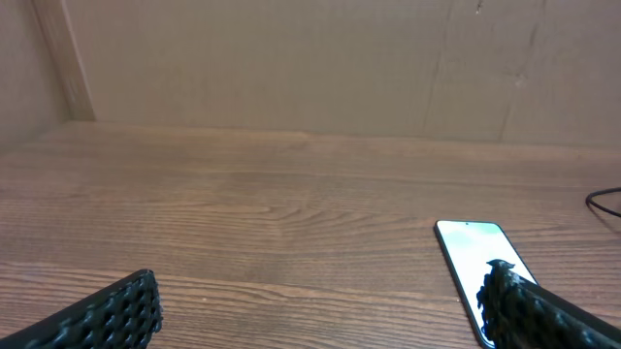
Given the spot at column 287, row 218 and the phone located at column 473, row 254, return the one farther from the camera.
The farther one is the spot at column 287, row 218.
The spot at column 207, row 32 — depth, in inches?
21.4 in.
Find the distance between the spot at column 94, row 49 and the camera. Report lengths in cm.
Roughly 57.5 cm from the viewpoint.
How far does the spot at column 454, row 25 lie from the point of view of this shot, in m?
Roughly 0.511 m from the viewpoint.
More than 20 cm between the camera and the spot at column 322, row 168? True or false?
true
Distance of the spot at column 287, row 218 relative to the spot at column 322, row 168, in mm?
Approximately 133 mm.
